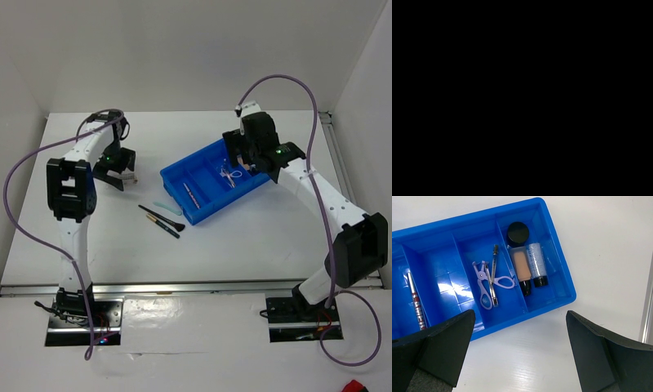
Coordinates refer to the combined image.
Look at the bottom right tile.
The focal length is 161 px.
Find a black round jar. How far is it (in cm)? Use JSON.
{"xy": [518, 233], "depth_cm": 32.3}
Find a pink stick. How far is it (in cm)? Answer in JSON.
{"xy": [416, 304], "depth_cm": 30.2}
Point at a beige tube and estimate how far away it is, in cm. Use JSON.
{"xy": [520, 269], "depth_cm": 32.4}
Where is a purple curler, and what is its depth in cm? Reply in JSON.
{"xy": [481, 276], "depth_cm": 32.1}
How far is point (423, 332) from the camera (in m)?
0.09
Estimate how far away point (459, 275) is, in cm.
32.9
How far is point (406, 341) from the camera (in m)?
0.07
